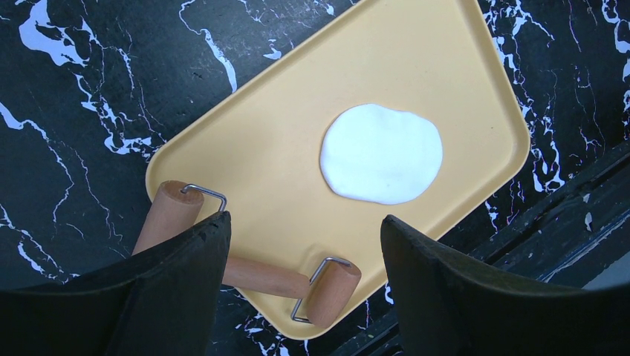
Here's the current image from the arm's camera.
so is the wooden roller at (250, 274) more than 50 mm from the fingertips in a straight line or what?
A: Yes B: No
Answer: A
Compared with the dough at (381, 147), is the wooden roller at (250, 274) on the right or the left in the picture?
A: left B: right
Answer: A
If the robot picked up the wooden roller at (250, 274), would it need to carry it left or right to reach the yellow tray at (401, 55)?
A: right B: left
Answer: A
Does forward motion of 300 mm put the gripper's fingertips on the far side of the point level with the yellow tray at (401, 55)?
A: Yes B: No
Answer: A
